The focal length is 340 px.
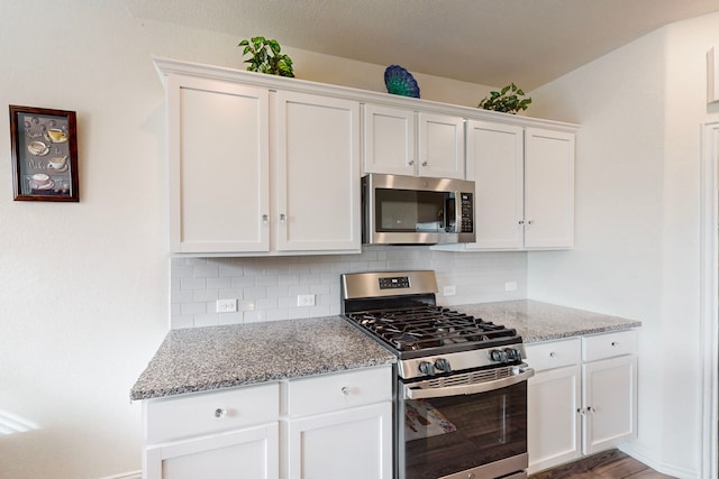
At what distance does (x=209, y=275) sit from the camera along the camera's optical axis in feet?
6.61

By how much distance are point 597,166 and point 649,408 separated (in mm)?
1642

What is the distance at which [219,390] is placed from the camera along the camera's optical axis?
1.33m

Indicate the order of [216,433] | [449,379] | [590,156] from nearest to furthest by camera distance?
[216,433] < [449,379] < [590,156]

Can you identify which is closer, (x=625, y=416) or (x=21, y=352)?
(x=21, y=352)

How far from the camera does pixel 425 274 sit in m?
2.47

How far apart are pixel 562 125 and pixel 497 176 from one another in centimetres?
71

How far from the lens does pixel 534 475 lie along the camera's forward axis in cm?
204

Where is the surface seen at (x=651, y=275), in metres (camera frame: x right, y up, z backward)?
(1.84, -0.23, -2.15)

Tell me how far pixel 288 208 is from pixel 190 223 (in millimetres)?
488

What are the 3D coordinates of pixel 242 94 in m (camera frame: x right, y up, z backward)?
(-0.60, 0.74, -1.74)

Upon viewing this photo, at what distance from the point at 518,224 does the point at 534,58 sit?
1190 millimetres

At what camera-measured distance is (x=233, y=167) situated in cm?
174

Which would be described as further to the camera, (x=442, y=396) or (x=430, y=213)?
(x=430, y=213)

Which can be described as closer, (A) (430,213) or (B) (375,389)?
(B) (375,389)

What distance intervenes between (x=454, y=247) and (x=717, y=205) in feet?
4.82

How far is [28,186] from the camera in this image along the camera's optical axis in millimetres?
1744

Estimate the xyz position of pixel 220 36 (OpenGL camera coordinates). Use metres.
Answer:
(-0.84, 1.24, -2.07)

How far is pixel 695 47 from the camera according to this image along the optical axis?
1984 millimetres

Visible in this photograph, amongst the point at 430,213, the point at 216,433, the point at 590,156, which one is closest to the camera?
the point at 216,433

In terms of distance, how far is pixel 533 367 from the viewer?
1938mm

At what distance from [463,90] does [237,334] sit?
2.46 m

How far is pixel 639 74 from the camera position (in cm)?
220
